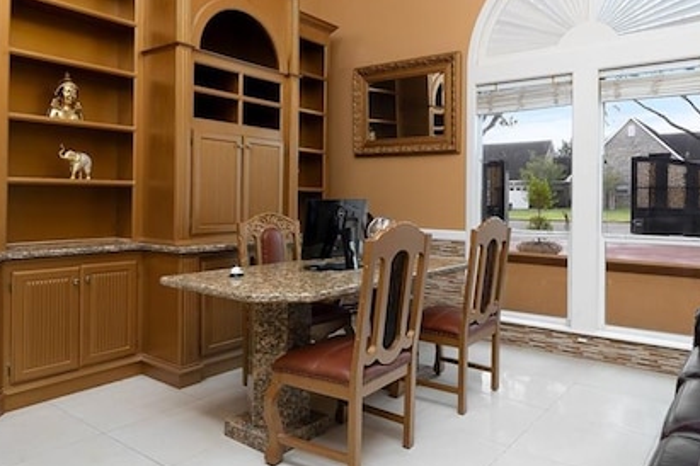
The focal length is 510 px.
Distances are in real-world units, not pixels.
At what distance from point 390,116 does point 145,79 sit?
83.9 inches

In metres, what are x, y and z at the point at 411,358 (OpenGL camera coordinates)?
(0.30, -0.59, -2.47)

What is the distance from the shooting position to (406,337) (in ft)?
7.87

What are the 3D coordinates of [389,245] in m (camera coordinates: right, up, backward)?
(0.16, -0.05, -2.07)

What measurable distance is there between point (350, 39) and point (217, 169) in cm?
221

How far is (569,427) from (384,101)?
3217 mm

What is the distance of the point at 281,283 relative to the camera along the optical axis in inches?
95.4

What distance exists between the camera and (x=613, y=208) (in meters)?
3.73

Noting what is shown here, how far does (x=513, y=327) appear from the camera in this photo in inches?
163

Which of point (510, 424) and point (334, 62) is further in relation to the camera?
point (334, 62)

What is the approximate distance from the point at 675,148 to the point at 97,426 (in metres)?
3.99

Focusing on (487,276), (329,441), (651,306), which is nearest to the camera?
(329,441)

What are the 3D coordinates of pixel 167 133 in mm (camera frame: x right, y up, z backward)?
(-1176, 655, -3414)

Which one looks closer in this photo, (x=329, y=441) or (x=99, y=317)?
(x=329, y=441)

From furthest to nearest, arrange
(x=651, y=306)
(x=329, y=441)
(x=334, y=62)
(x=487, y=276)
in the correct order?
(x=334, y=62)
(x=651, y=306)
(x=487, y=276)
(x=329, y=441)

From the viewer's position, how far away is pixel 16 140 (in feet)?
10.9

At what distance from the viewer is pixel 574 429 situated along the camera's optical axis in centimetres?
264

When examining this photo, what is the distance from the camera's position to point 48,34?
11.1ft

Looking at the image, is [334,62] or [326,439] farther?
[334,62]

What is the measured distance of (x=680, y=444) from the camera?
149 centimetres

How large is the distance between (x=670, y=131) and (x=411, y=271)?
2487 millimetres

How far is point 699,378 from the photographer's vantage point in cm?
199

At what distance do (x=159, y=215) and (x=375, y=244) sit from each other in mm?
2042
